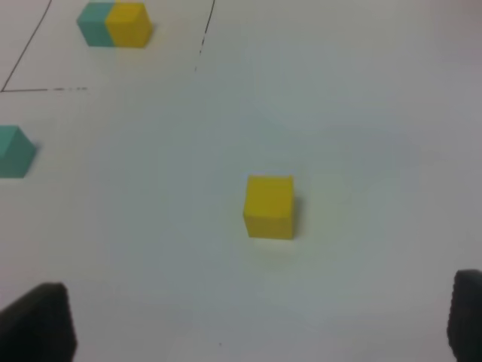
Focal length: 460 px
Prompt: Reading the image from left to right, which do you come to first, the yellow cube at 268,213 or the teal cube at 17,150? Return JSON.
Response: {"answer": "the teal cube"}

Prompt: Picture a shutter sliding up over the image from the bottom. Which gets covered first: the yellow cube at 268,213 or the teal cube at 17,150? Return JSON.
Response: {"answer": "the yellow cube"}

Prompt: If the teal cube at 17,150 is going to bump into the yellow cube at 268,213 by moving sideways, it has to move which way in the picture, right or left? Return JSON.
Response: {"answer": "right"}

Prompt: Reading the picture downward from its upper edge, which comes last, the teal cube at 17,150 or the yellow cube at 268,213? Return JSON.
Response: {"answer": "the yellow cube"}

